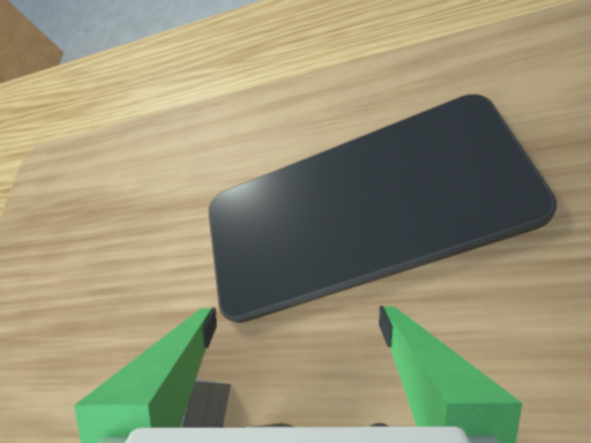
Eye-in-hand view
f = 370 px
- how far away is the spot at pixel (60, 92) from the phone at (374, 209)
Reply in plain English.
- As the crow flies, the phone at (374, 209) to the spot at pixel (60, 92) is 32.1cm.
- Checking: how far is the spot at pixel (212, 398) from my camera right now? Reply in plain English.
- The spot at pixel (212, 398) appears at a camera distance of 16.2cm.
- Not the pixel distance, the real one: how far is the spot at pixel (434, 203) from the spot at pixel (438, 149)? Reply in plain English.
- The spot at pixel (434, 203) and the spot at pixel (438, 149) sit about 3.0cm from each other.
